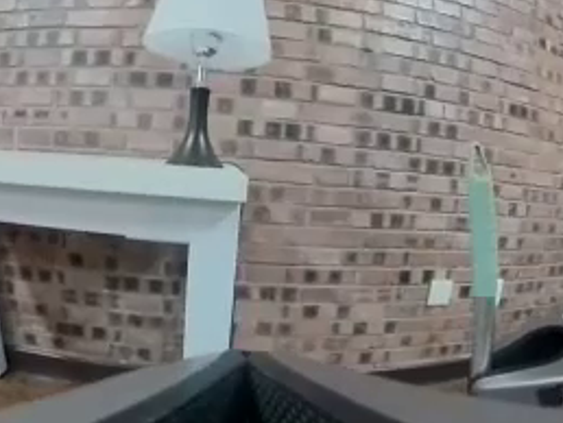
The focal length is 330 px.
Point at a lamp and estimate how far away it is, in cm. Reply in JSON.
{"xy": [210, 11], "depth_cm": 43.3}
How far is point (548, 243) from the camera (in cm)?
106.0
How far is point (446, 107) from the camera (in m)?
0.968
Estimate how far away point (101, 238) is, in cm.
92.7
